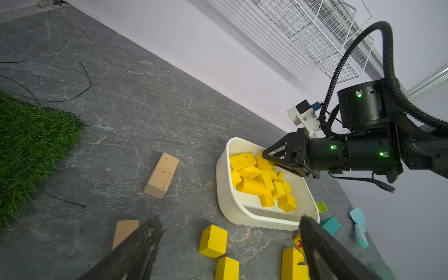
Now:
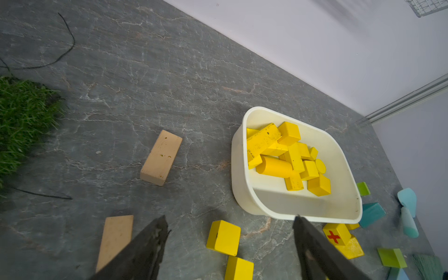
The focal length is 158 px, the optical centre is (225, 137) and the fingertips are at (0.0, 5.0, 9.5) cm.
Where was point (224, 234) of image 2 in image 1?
[215, 235]
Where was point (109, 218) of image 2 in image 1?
[120, 221]
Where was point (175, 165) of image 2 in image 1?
[171, 182]
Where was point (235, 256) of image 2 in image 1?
[224, 255]
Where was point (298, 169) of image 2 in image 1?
[269, 188]
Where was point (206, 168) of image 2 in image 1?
[196, 186]
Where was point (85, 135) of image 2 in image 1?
[98, 156]
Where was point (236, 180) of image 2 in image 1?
[221, 194]
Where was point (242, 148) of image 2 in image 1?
[227, 166]
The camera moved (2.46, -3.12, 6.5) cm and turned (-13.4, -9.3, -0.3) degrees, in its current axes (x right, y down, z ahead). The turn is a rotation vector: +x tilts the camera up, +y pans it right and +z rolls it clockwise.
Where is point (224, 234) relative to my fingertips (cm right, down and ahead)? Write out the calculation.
Same point in image 1: (215, 235)
Lens distortion: small
With the camera's turn undone = (215, 235) rotated by (13.4, 9.3, 0.3) degrees = (240, 190)
Shift in y = 190 - 234 = -44 px
Pixels from centre = 190 - 137 = 53 px
Depth = (focal length * move down - pixels from centre * move ahead) / shift = (158 * (-3.12) - 53 * 6.5) / (-44) = (-492.96 - 344.5) / (-44) = -837.46 / (-44) = 19.0 cm
Right of the camera ≈ -0.2 cm
Down from the camera ≈ 10.9 cm
Offset = (right, down, depth) - fingertips = (-0.2, 10.9, 19.0) - (0.0, 5.0, 9.5) = (-0.2, 5.9, 9.5) cm
Would closing now pinch that exact spot? no
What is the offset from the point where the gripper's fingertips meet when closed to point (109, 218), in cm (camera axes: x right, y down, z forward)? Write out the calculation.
Same point in image 1: (120, 221)
Lens distortion: small
With the camera's turn undone = (120, 221) rotated by (13.4, 9.3, 0.3) degrees = (160, 173)
Shift in x = 160 - 109 = 51 px
Pixels from centre = 160 - 225 = -65 px
Depth = (focal length * move right - pixels from centre * move ahead) / shift = (158 * 2.46 - (-65) * 6.5) / 51 = (388.68 - (-422.5)) / 51 = 811.18 / 51 = 15.9 cm
Right of the camera ≈ -11.8 cm
Down from the camera ≈ 7.6 cm
Offset = (right, down, depth) - fingertips = (-11.8, 7.6, 15.9) - (0.0, 5.0, 9.5) = (-11.8, 2.6, 6.4) cm
Would closing now pinch that exact spot? no
